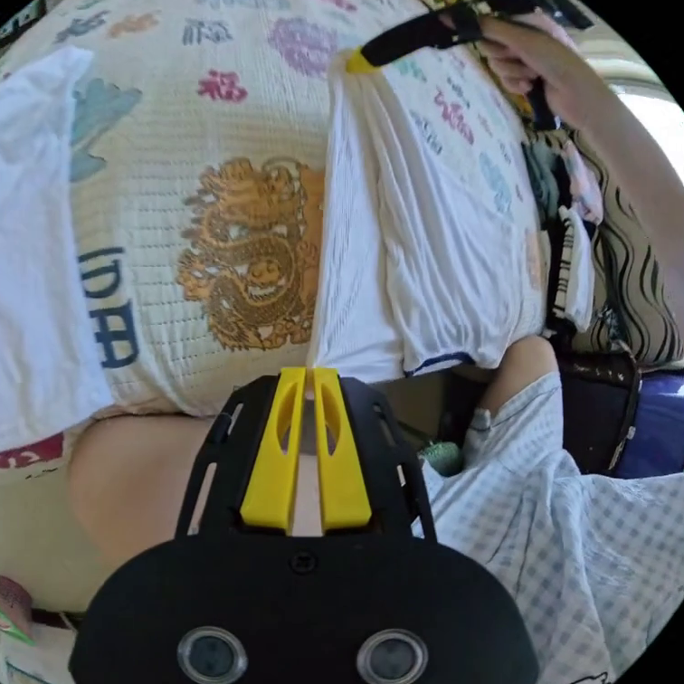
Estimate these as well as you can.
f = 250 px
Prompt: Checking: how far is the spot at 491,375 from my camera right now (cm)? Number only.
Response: 55.7

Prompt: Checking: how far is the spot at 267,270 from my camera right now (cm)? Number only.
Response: 19.8

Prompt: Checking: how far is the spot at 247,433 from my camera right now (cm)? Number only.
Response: 7.8

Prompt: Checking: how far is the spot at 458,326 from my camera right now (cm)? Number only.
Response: 35.0

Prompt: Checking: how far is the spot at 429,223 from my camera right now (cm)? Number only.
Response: 29.0

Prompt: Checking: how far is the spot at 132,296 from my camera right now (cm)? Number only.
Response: 13.5

